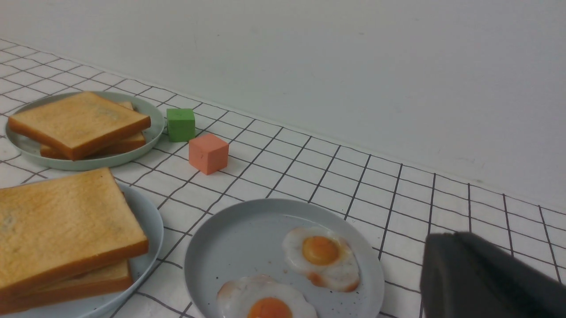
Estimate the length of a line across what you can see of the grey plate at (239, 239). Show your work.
Actual size ≈ 18.8 cm
Edge pixels: (185, 258), (377, 258)
Size in pixels = 377 − 185 = 192 px
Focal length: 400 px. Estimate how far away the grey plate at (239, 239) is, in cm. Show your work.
Distance = focal length × actual size ÷ size in pixels = 400 × 18.8 ÷ 192 = 39.2 cm
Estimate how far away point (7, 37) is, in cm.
77.9
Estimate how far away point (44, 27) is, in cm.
73.1
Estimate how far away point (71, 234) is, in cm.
34.2
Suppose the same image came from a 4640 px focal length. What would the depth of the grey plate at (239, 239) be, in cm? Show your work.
Distance = focal length × actual size ÷ size in pixels = 4640 × 18.8 ÷ 192 = 454.3 cm
